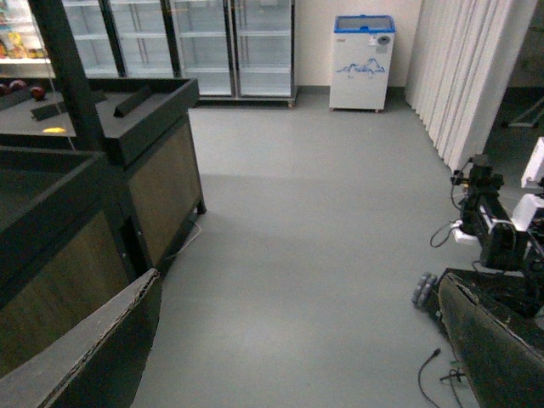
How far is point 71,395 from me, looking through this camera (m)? It's about 0.063 m away.
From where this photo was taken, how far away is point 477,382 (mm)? Estimated at 84 mm.
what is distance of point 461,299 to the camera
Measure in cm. I'd estimate 9.0 cm.
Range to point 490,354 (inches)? I'd say 3.1 in.
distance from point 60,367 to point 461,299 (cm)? My estimate is 9.4 cm.
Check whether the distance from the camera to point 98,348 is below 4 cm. no
